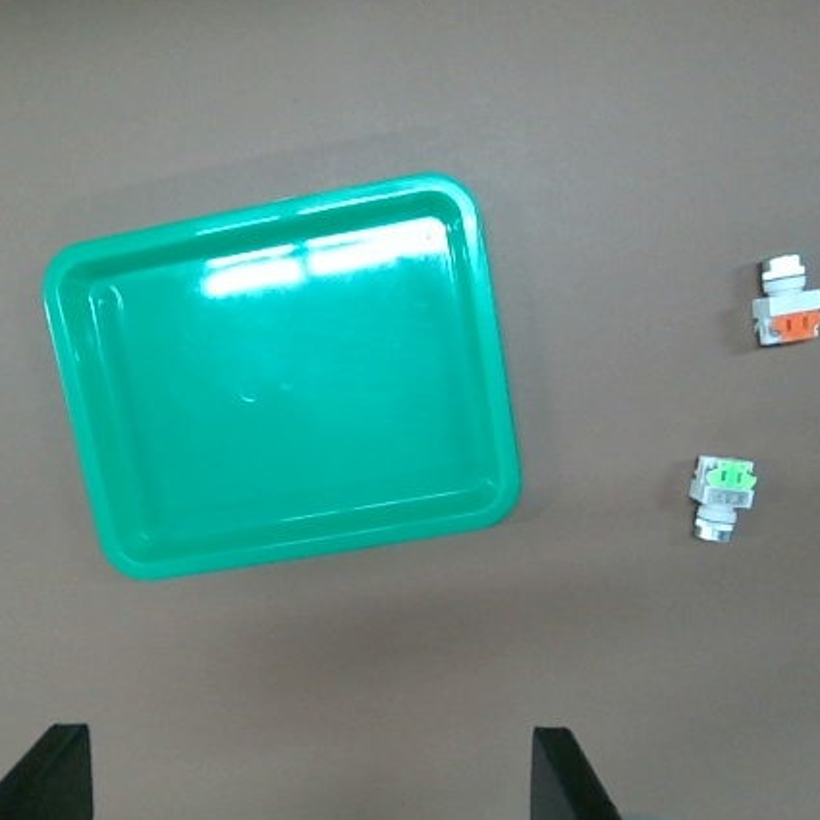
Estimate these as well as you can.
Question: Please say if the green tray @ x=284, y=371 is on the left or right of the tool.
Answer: left

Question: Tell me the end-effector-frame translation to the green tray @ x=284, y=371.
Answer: 5.0cm left, 9.6cm up, 43.4cm forward

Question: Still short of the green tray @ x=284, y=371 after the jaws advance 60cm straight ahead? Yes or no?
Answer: No

